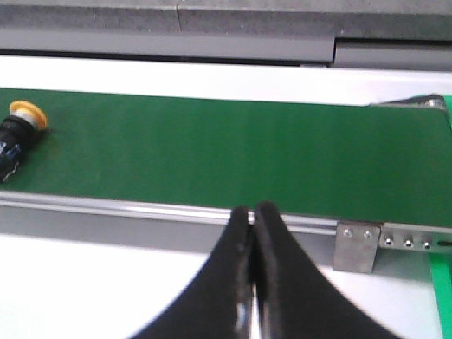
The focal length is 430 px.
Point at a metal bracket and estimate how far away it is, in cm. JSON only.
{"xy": [357, 239], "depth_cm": 34.3}
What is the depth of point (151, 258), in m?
0.40
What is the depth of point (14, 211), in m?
0.45
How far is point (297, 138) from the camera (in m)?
0.41
